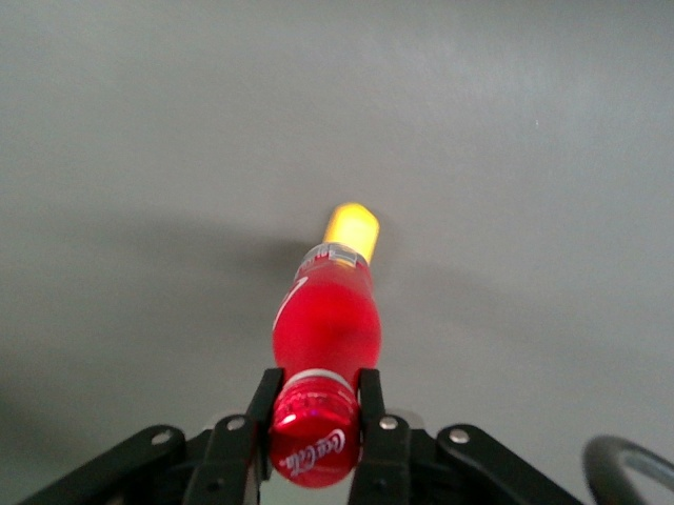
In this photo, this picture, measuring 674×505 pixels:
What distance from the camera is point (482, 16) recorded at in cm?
35.8

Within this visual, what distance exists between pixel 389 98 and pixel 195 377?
0.357 m

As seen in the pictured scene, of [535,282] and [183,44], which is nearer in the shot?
[183,44]

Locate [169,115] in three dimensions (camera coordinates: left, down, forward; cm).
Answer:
(16.3, -13.1, 38.1)

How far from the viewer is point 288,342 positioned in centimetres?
16.2

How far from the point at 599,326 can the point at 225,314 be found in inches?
15.65

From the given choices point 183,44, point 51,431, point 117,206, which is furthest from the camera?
point 51,431

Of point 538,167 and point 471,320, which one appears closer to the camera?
point 538,167

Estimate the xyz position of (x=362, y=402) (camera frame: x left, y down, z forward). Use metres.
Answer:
(-0.006, 0.046, 0.123)

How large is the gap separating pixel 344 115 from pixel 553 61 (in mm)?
196

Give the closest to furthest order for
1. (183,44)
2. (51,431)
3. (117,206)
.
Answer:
(183,44)
(117,206)
(51,431)

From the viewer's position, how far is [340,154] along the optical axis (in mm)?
388

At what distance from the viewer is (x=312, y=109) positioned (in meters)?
0.379

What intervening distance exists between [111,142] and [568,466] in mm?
612

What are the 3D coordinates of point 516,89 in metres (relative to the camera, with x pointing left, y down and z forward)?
(-0.161, -0.151, 0.372)

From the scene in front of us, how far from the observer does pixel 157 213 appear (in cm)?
40.4

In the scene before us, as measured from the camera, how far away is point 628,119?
376 millimetres

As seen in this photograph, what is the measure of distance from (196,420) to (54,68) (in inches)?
15.24

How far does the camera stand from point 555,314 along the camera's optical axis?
425mm

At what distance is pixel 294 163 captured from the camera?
0.391 m

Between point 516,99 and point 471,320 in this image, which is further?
point 471,320

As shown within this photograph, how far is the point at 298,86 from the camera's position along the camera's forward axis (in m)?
0.374

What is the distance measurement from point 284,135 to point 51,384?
1.259 ft
